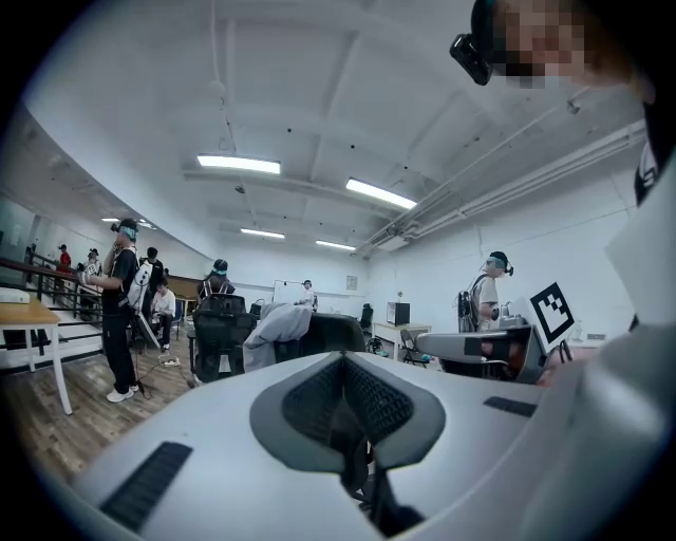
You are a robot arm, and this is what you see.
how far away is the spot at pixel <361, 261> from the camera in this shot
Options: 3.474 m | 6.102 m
6.102 m
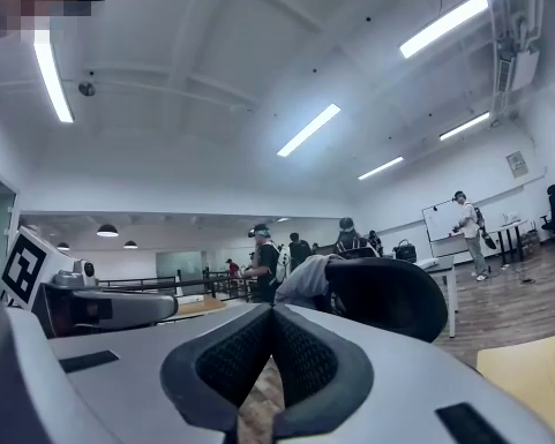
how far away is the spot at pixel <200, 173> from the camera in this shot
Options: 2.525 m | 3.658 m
3.658 m
